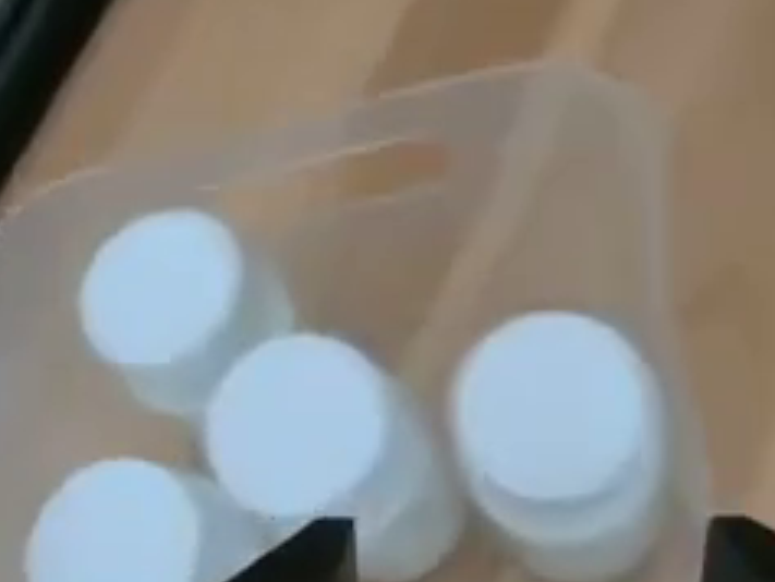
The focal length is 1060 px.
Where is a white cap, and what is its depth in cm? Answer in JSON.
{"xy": [138, 541], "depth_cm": 19.6}
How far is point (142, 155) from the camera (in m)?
0.321
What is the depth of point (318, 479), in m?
0.193
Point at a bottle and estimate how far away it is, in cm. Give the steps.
Location: (557, 397)
Edge pixels: (458, 454), (664, 442)
Size in the image = √((664 - 458)² + (454 - 442)²) = 206 px
Real size ≈ 3.6 cm
Distance = focal length · real size / size in the image = 1060 · 3.6 / 206 = 18.5 cm
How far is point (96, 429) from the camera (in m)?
0.291
